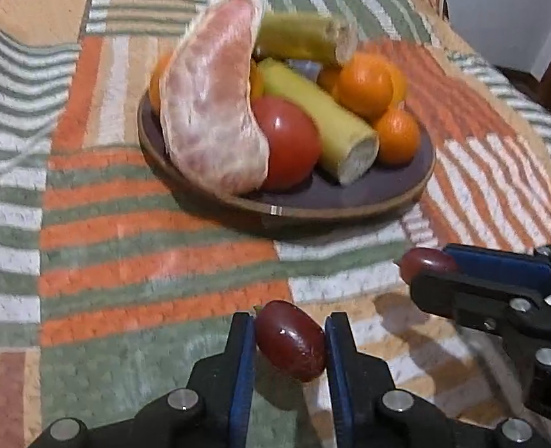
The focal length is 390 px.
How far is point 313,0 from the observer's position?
44.5cm

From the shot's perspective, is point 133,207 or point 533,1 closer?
point 133,207

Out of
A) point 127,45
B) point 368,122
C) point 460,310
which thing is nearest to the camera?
point 460,310

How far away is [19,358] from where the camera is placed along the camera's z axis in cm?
13.6

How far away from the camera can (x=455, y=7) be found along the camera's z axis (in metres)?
1.41

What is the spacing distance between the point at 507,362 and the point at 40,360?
0.22 metres

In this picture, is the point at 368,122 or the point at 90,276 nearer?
the point at 90,276

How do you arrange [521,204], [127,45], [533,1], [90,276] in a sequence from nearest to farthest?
[90,276], [521,204], [127,45], [533,1]

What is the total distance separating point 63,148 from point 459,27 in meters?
1.84

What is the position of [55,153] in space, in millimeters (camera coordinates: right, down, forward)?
(-127, -41, 199)

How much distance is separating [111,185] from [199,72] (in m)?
0.08

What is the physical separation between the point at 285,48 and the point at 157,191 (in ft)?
0.43

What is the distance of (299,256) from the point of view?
0.636ft

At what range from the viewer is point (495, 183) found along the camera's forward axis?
10.47 inches

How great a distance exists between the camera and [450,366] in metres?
0.17

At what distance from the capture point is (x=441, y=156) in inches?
10.70

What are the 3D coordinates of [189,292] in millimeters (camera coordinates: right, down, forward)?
(-38, 31, 171)

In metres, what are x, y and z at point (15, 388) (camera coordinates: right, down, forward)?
(-0.108, 0.067, 0.126)

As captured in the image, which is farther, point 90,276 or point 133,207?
point 133,207

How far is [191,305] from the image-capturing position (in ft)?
0.55

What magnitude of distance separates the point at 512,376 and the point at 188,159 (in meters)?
0.19

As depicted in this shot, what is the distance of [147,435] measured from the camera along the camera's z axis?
0.218 ft

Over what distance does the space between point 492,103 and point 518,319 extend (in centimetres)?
32.4
